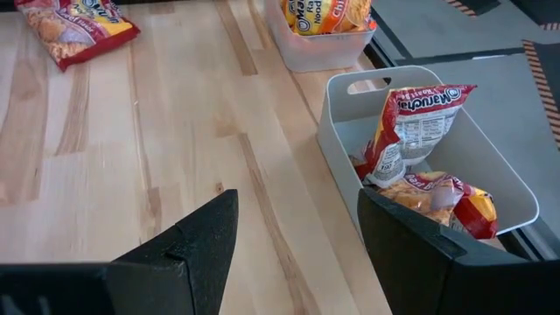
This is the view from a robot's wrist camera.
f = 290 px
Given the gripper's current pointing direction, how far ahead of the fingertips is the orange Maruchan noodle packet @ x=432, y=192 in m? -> 0.107 m
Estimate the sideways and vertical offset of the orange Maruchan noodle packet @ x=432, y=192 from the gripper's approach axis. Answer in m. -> right by 0.112 m / down by 0.051 m
